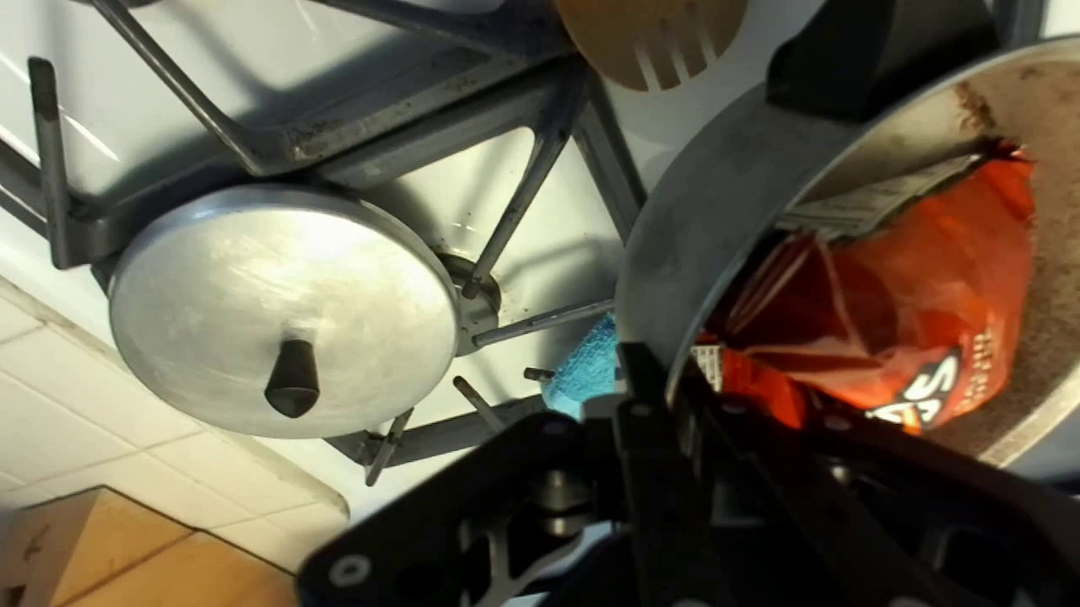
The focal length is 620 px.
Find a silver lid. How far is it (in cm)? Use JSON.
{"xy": [252, 312], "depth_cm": 26.7}
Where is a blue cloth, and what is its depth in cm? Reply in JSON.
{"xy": [591, 366], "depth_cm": 30.8}
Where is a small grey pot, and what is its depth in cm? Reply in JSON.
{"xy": [709, 219], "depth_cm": 14.0}
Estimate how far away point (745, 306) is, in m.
0.16
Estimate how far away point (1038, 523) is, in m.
0.09
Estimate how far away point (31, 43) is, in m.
0.25
